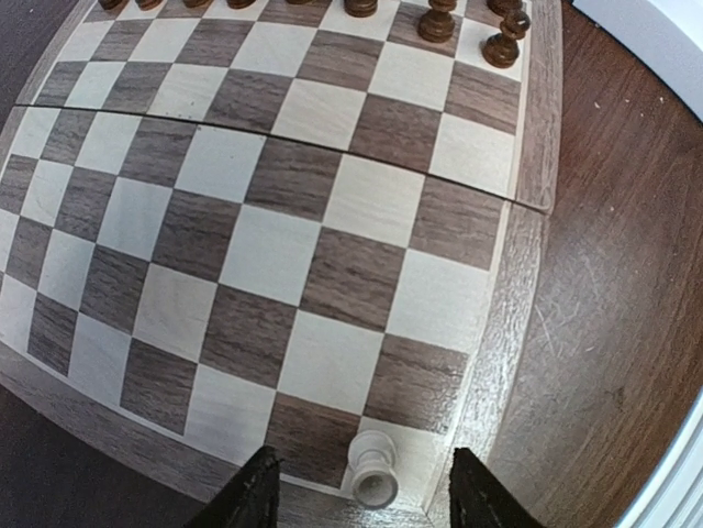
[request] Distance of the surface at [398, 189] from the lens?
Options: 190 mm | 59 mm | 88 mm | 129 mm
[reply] 129 mm
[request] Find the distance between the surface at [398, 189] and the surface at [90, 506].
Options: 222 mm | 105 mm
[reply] 222 mm
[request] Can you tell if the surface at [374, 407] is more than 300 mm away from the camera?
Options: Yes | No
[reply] No
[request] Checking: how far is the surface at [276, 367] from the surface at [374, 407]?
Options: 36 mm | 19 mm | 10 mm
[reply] 36 mm
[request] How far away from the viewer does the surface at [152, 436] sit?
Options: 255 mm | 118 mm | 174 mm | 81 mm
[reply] 118 mm
